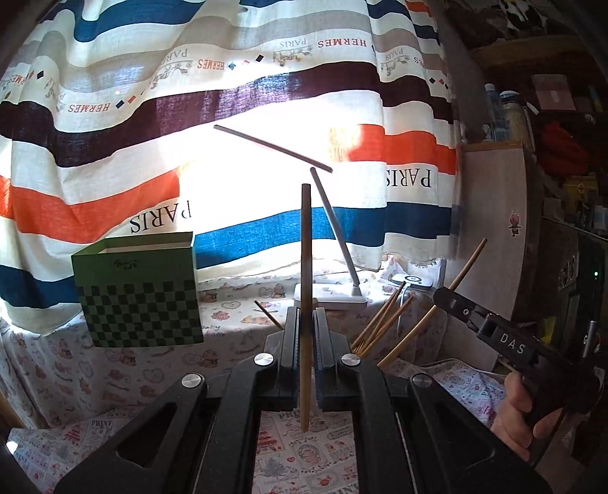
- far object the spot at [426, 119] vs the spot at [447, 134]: The spot at [447, 134]
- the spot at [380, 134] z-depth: 341 mm
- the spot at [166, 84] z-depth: 223 mm
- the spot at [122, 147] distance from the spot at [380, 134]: 401 mm
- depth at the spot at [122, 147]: 227 mm
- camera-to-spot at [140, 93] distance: 241 mm
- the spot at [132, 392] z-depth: 256 mm
